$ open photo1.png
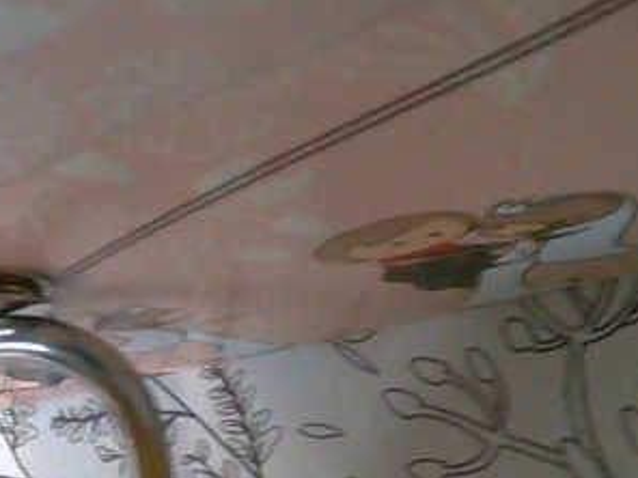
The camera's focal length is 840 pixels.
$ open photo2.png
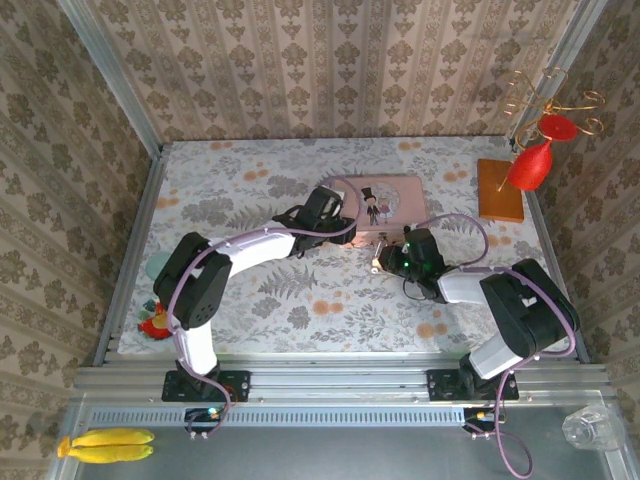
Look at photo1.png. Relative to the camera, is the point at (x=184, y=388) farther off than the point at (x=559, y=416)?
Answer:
Yep.
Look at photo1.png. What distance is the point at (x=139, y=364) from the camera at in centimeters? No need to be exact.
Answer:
12
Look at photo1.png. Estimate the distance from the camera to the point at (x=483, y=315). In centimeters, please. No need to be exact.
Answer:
11
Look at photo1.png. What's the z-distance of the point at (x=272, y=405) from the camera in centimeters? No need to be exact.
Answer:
12
